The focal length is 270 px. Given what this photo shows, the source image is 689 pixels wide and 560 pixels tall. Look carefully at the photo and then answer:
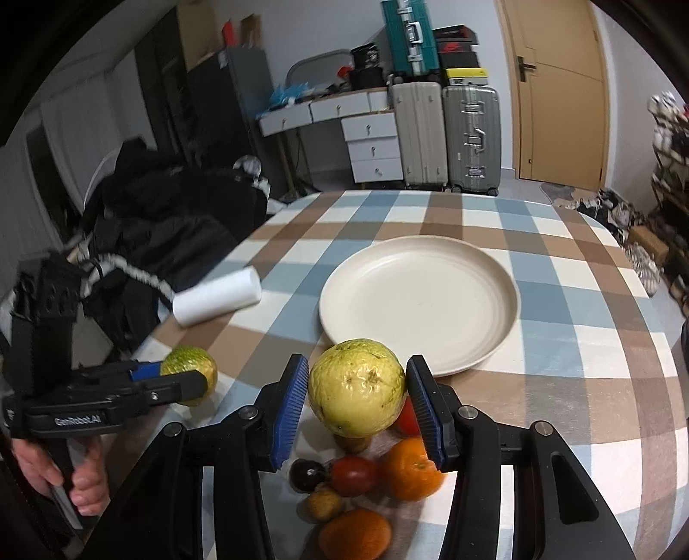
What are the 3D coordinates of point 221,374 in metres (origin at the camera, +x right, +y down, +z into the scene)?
(-0.140, 0.078, 0.240)

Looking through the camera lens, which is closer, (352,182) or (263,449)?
(263,449)

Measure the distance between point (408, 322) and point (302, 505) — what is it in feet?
0.61

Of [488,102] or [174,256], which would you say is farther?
[488,102]

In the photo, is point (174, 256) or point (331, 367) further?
point (174, 256)

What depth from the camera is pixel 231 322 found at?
0.30 m

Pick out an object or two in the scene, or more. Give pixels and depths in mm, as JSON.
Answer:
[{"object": "smooth yellow-green guava", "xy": [357, 392], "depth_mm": 102}, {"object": "tomato", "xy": [353, 474], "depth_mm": 134}, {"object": "dark plum", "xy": [307, 474], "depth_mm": 142}]

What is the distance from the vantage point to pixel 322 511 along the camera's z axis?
0.12m

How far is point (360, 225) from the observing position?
42.4cm

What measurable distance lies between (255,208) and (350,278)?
0.60 m

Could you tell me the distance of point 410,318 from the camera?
0.25m

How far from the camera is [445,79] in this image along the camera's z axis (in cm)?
112.6

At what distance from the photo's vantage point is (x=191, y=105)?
5.071 feet

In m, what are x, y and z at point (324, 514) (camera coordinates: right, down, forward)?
(-0.019, 0.127, 0.118)

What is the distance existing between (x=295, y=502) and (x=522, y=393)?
19.1 cm

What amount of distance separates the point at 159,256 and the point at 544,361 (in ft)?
2.47

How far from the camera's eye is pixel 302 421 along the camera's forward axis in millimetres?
193

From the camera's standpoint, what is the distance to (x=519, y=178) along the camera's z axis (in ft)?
5.59
